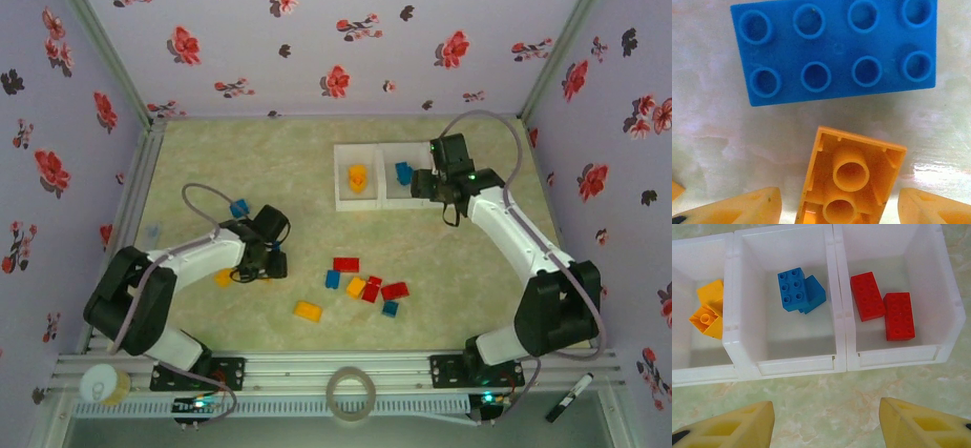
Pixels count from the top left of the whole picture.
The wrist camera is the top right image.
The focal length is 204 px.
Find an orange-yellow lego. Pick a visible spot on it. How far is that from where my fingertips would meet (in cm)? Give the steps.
Where the fingertips would meet: pixel (839, 184), depth ≈ 9.5 cm
Orange-yellow lego: pixel (847, 194), depth ≈ 7.8 cm
Forward = object depth - fingertip depth = 7.8 - 9.5 = -1.7 cm
Right of the fingertips ≈ 0.3 cm
Down from the fingertips ≈ -0.2 cm
Total distance = sqrt(forward^2 + right^2 + down^2) = sqrt((-1.7)^2 + 0.3^2 + (-0.2)^2) = 1.7 cm
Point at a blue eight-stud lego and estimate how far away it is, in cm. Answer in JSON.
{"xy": [837, 49], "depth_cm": 6.4}
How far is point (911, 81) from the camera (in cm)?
6.7
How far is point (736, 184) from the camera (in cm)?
9.9
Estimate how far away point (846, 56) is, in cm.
6.4
